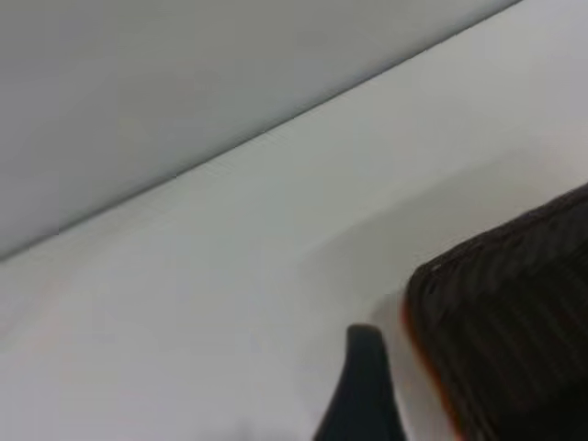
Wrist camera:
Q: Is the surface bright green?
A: No, the surface is white or pale grey.
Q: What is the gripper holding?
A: The gripper doesn't appear to be holding anything.
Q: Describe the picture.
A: A blurry view shows a pale surface with a dark, ribbed, basket-like object at the right and a dark, rounded shape at the bottom edge.
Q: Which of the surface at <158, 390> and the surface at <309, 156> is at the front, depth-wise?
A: the surface at <158, 390>
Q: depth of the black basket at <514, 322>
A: 52.4 cm
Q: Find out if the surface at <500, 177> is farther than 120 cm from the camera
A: no
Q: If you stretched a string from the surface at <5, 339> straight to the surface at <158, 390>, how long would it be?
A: 16.9 cm
